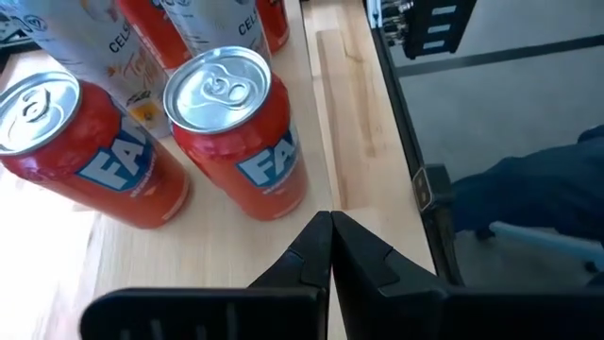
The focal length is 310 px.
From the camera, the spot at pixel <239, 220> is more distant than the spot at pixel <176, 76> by ninety-one millimetres.
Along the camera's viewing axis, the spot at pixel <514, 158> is seven hundred forty-nine millimetres out.
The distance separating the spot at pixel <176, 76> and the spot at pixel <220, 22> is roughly fifty-two millimetres.
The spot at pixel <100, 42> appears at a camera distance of two hundred two millimetres.
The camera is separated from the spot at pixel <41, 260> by four hundred seventeen millimetres.
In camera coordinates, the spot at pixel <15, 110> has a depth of one hundred sixty-three millimetres.
